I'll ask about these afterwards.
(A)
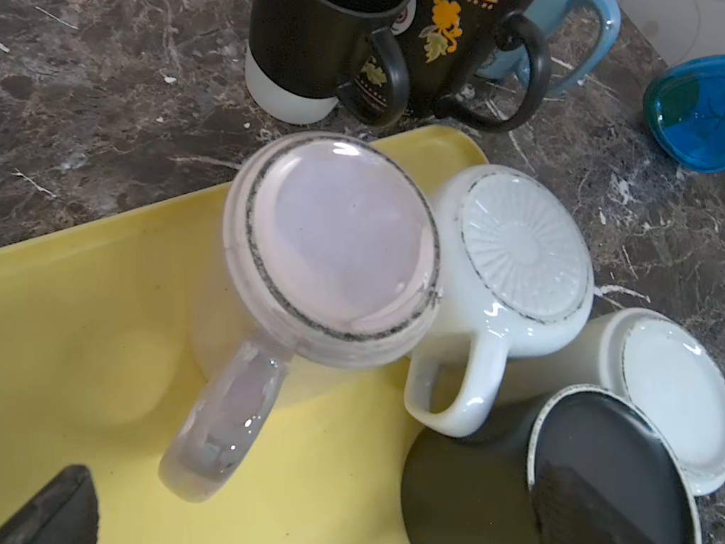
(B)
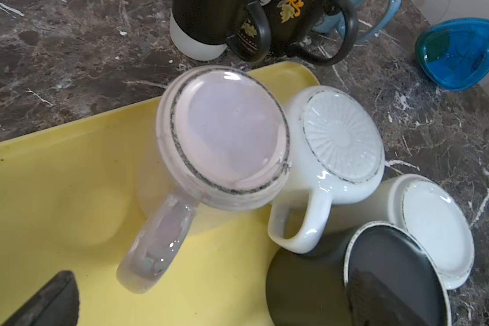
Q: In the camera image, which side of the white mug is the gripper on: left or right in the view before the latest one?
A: left
